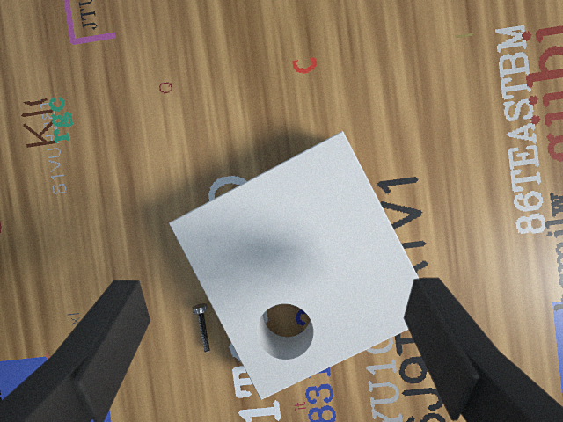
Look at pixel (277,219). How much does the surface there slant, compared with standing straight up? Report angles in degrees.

90

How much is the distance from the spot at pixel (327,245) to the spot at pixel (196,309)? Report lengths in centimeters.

7.1

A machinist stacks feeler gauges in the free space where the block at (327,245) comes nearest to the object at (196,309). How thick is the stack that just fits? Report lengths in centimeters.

0.9

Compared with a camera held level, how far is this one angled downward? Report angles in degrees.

87

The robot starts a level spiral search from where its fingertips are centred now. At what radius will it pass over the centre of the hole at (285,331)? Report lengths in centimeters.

2.5

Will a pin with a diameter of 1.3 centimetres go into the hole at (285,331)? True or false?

true

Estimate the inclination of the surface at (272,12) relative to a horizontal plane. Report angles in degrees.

0

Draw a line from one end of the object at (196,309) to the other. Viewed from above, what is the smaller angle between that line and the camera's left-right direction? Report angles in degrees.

81

